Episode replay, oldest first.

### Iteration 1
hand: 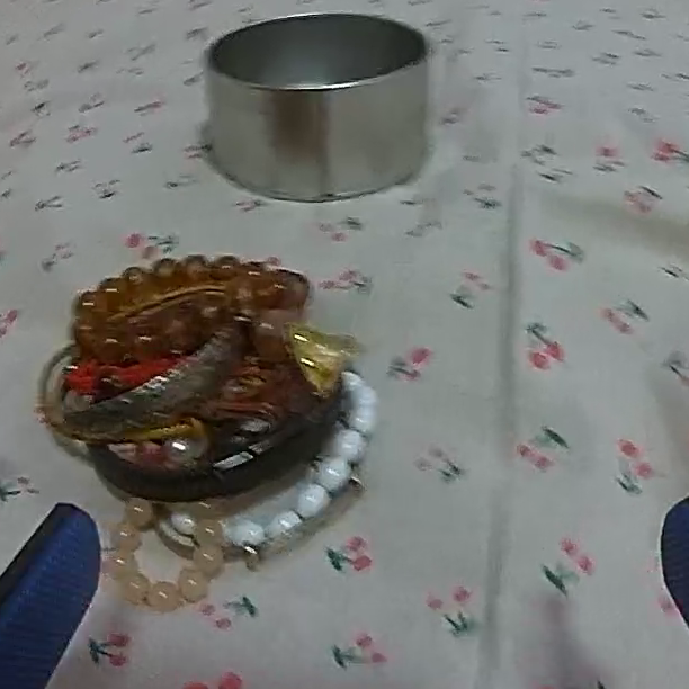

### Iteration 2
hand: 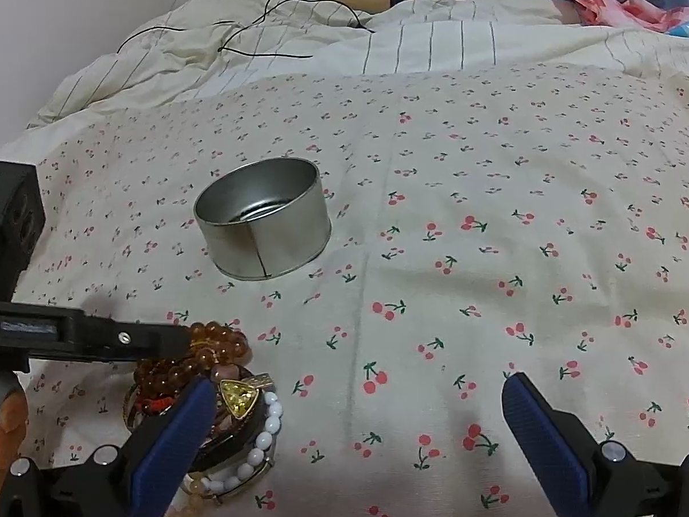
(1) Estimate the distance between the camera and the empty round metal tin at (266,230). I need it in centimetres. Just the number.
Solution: 22.1
